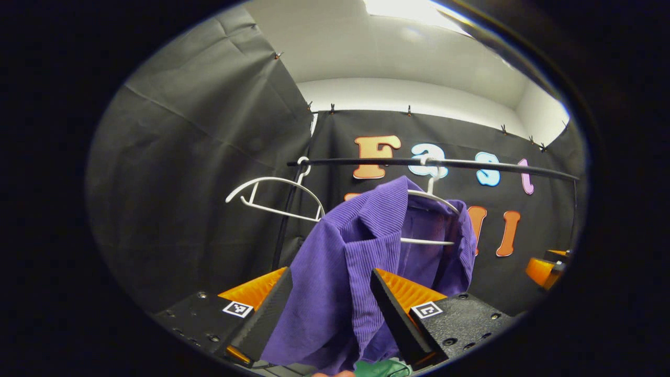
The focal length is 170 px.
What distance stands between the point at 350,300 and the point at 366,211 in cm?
14.5

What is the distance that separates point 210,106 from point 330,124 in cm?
84.4

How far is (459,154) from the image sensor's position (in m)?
0.747

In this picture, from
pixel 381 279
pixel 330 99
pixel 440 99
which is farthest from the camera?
pixel 330 99

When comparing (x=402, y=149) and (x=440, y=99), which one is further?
(x=440, y=99)

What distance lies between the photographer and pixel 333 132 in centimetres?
104.4

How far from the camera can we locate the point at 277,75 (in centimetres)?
63.7

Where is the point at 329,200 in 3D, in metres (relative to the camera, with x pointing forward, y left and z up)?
(0.940, 0.030, -0.061)

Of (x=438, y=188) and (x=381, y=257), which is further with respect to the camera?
(x=438, y=188)

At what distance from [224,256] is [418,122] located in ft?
4.196

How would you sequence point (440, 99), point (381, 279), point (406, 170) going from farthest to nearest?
1. point (440, 99)
2. point (406, 170)
3. point (381, 279)

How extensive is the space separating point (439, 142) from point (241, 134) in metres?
1.008

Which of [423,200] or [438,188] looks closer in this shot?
[423,200]

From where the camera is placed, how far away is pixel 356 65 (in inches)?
70.83

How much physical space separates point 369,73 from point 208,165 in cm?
269.4

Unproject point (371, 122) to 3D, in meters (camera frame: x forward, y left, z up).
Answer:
(0.988, -0.238, 0.510)

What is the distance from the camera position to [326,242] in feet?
0.673

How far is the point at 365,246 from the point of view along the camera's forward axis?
0.651 feet

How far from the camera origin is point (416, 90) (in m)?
1.789

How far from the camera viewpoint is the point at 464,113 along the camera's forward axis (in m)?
1.451

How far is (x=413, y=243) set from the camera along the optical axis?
0.872 feet

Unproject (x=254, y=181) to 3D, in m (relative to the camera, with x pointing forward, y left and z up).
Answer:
(0.331, 0.173, 0.023)

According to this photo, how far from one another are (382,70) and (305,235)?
2714mm
